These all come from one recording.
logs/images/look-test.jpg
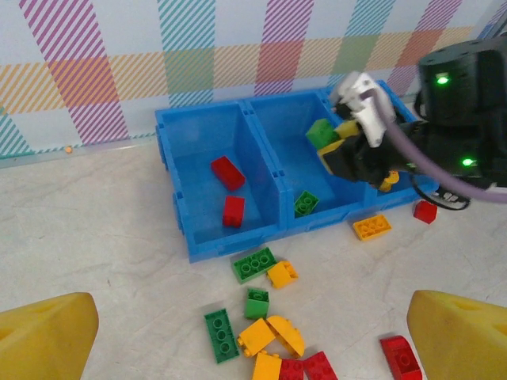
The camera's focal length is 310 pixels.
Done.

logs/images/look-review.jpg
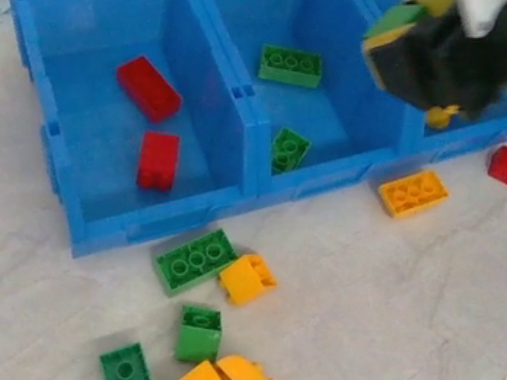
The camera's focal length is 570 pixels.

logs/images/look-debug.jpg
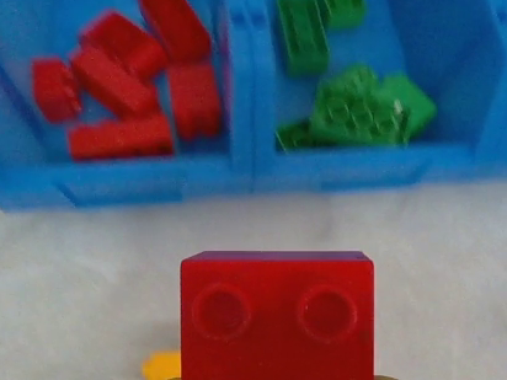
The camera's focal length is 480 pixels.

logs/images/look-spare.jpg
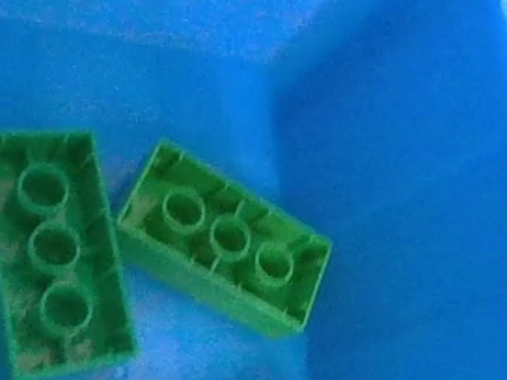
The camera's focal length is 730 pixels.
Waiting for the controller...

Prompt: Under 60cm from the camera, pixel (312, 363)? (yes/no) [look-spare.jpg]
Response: Yes

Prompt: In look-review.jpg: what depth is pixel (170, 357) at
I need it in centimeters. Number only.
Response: 45.4

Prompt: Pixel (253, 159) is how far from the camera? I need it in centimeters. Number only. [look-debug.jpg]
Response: 28.2

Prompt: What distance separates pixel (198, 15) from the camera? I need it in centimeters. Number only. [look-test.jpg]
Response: 48.5

